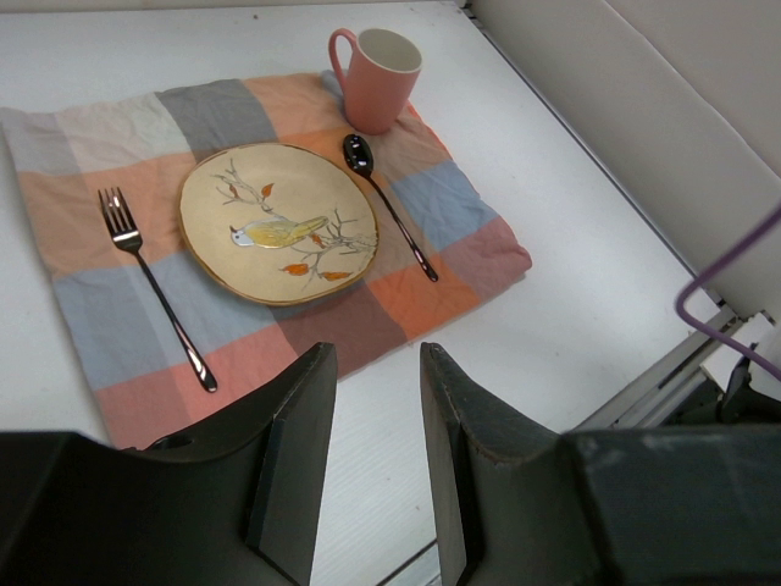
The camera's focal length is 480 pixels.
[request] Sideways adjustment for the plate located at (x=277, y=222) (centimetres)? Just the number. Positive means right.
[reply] -11
